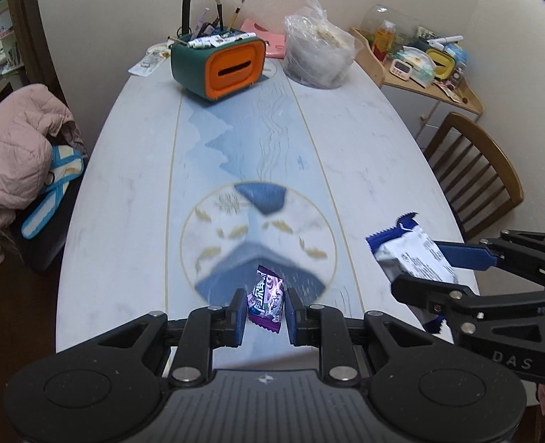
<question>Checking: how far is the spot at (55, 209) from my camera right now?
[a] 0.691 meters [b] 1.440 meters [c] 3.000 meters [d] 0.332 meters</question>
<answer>a</answer>
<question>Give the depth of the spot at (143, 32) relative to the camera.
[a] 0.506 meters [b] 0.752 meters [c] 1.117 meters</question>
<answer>b</answer>
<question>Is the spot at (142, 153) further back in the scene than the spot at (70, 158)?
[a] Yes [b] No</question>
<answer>b</answer>
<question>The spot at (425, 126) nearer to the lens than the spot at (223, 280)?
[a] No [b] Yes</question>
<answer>a</answer>
